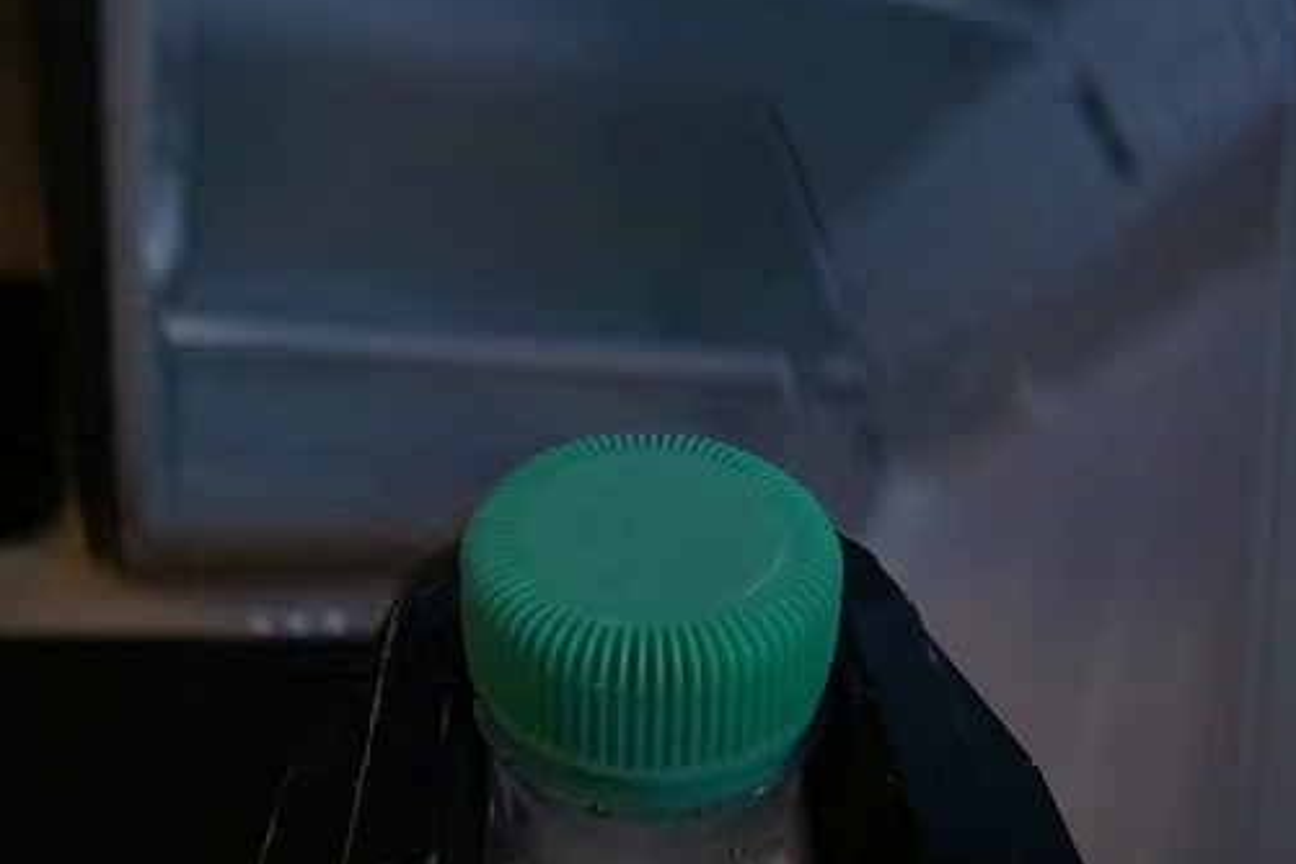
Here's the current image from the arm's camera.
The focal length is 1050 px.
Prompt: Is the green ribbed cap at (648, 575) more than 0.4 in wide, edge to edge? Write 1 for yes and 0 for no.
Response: 1

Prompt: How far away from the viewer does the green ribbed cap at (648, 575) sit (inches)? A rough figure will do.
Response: 3 in.

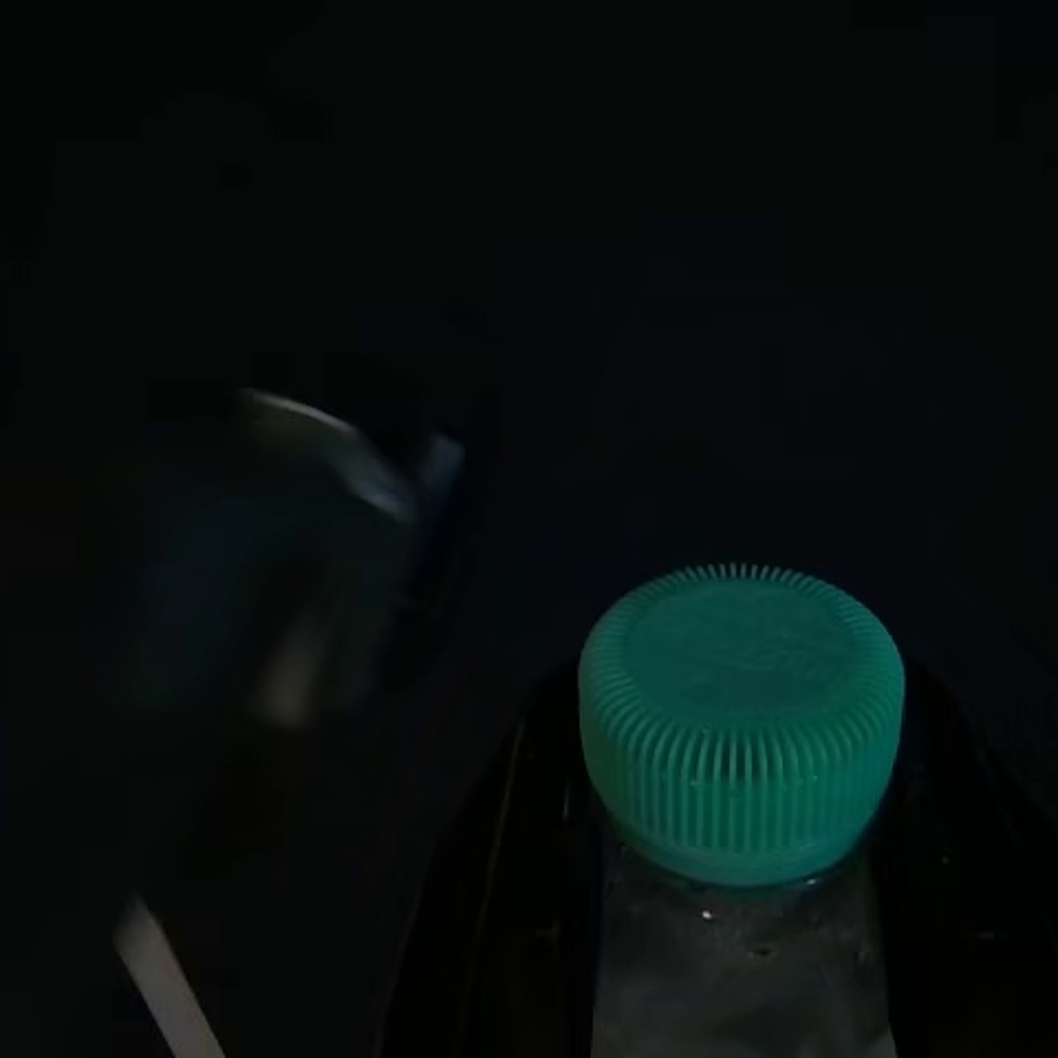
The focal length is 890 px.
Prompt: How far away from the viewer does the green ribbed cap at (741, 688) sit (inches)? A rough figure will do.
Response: 3 in.

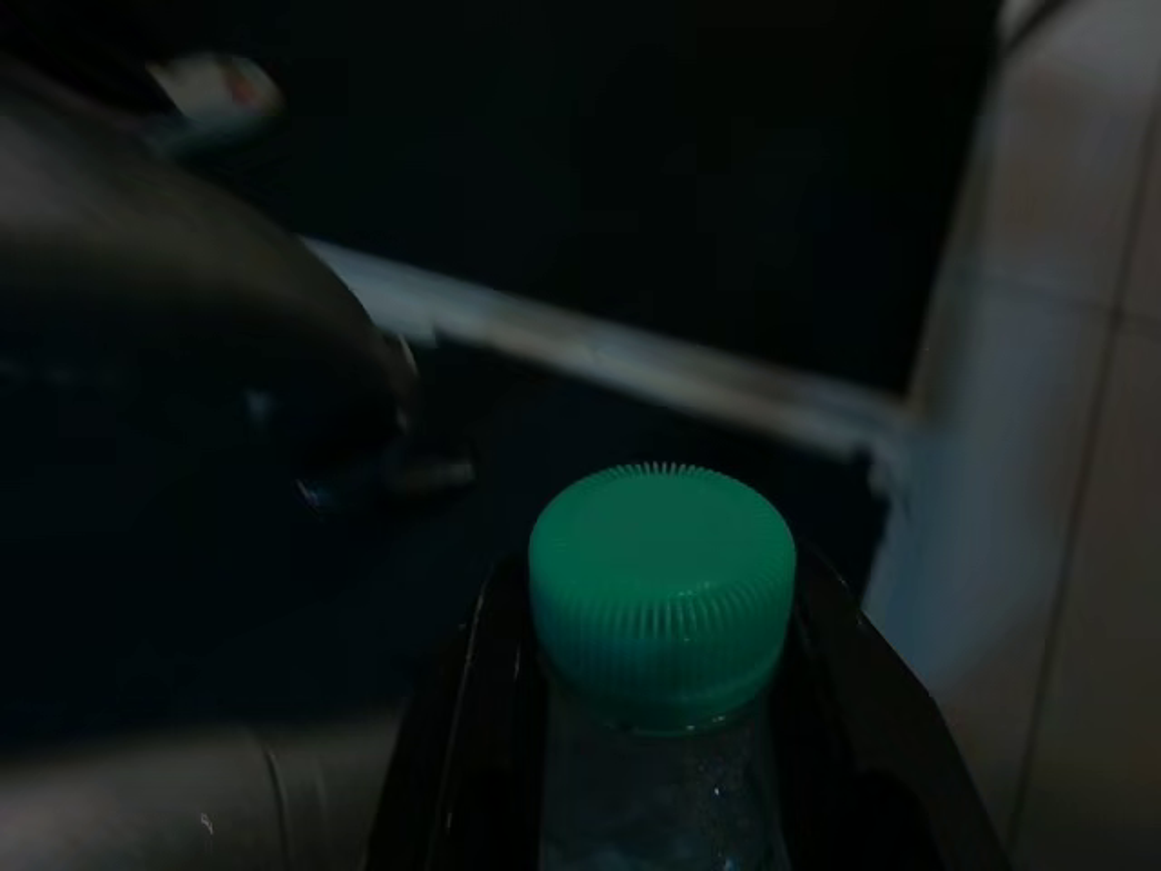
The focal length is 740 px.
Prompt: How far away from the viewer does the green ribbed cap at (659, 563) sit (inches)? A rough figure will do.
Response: 3 in.

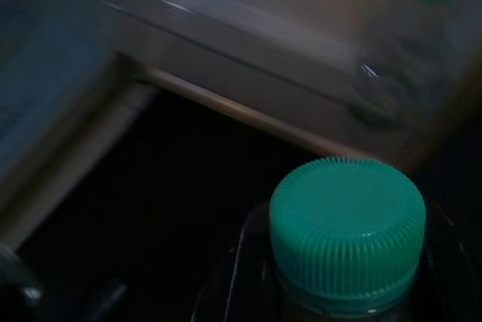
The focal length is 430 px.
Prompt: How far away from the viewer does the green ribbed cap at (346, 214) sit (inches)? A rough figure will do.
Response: 3 in.

